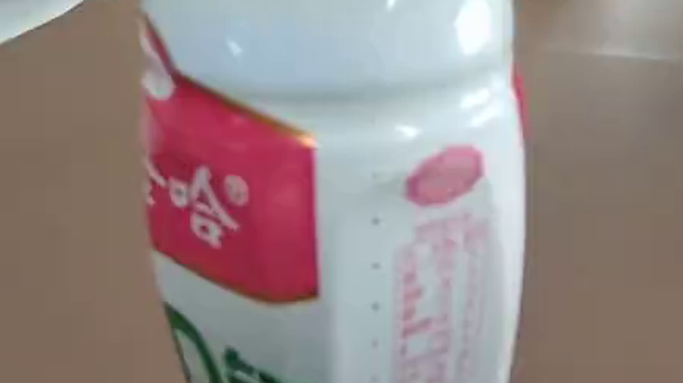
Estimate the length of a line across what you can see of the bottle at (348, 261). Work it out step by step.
Physical size ≈ 5.1 cm
Edges: (156, 266), (521, 258)
Size in the image = √((521 - 156)² + (266 - 258)²) = 365 px
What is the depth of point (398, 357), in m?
0.083
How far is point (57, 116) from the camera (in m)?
0.409
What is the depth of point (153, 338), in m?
0.253
